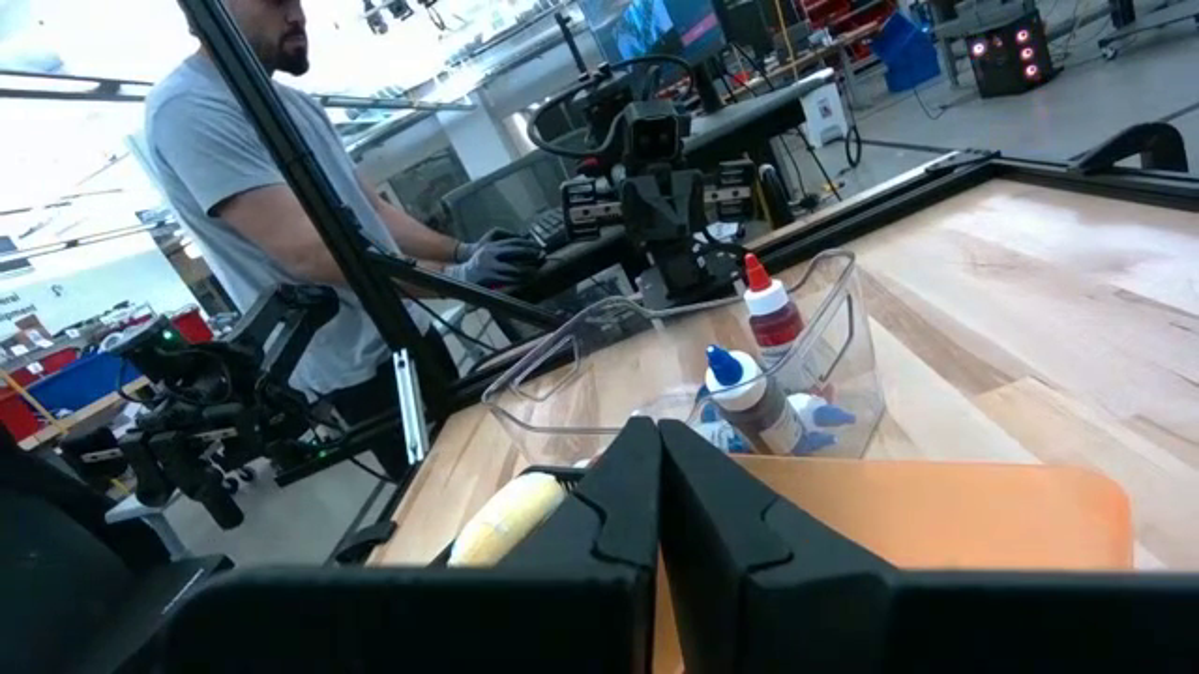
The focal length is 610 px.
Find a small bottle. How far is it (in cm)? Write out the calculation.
Position in the image: (759, 412)
Edge pixels: (729, 422), (773, 378)
Size in the image = √((773 - 729)² + (422 - 378)²) = 62 px
Real size ≈ 3.4 cm
Distance from the camera = focal length × real size / size in the image = 610 × 3.4 / 62 = 33.5 cm
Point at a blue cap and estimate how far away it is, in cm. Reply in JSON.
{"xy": [725, 366], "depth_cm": 34.0}
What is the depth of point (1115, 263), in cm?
44.0
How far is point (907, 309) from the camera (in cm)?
51.7
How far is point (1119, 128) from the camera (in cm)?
290.3
